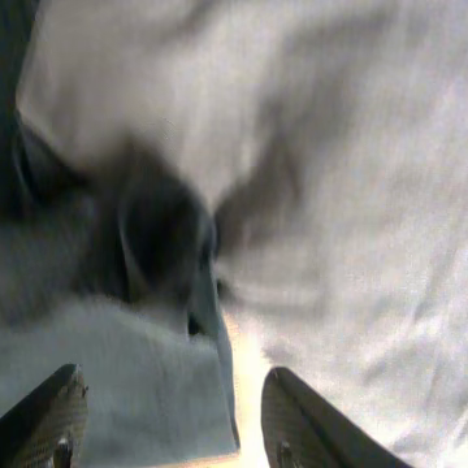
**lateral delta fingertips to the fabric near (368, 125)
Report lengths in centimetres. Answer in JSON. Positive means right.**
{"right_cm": 4.3}

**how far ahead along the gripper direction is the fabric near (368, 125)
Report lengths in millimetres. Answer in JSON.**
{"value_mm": 22}

